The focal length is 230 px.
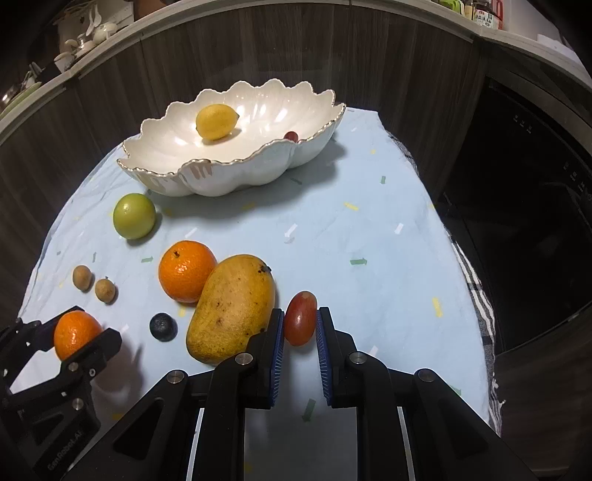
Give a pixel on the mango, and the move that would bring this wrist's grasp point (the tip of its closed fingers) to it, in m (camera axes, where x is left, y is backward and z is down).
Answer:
(231, 307), offset (0.040, 0.006, -0.007)

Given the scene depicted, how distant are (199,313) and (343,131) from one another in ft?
1.014

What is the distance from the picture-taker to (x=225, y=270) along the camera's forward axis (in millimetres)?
135

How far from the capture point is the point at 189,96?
0.505 m

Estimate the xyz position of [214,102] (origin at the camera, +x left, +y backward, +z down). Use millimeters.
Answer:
(145, -306, -259)

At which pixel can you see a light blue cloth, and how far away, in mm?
(370, 229), 191 mm

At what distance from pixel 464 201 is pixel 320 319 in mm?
714

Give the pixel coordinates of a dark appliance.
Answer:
[536, 222]

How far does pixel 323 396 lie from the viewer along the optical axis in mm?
120

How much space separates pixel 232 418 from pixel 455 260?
0.648 feet

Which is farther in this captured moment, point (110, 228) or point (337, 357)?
point (110, 228)

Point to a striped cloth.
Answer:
(477, 296)

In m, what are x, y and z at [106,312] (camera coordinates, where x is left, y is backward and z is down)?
(0.176, -0.148, 0.052)

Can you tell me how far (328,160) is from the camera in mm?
256

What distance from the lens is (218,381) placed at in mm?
61

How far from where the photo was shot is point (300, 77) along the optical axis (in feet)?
1.563

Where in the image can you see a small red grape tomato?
(300, 323)

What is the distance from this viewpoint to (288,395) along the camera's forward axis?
0.121 meters

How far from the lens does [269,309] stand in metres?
0.134

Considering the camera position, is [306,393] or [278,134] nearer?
[306,393]

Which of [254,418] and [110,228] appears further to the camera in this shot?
[110,228]

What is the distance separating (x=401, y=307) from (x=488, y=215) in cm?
56.2
